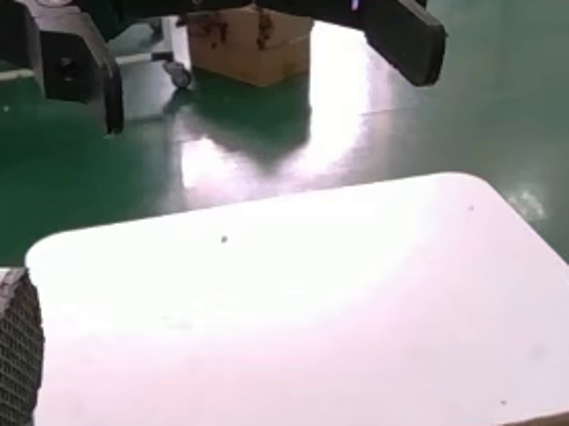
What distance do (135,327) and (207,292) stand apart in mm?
91

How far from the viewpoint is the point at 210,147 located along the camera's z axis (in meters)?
2.775

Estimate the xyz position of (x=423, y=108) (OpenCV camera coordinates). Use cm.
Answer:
(45.4, -34.2, 299.6)

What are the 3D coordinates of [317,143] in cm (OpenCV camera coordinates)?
(10.0, -21.1, 279.3)

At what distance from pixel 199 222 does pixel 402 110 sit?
78.46 inches

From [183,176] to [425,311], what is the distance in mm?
1772

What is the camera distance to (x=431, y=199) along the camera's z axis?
1.112 meters

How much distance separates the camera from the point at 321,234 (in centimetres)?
104.7

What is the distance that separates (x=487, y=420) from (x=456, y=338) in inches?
4.52

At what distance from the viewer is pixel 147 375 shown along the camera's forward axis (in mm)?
836

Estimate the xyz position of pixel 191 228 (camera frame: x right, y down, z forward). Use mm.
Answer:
(-110, 19, 1064)

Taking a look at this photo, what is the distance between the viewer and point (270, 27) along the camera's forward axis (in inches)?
119.01

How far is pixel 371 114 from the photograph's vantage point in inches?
116.62

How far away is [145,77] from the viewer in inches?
127.96

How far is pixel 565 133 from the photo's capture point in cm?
281.8

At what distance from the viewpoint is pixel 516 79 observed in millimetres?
3184
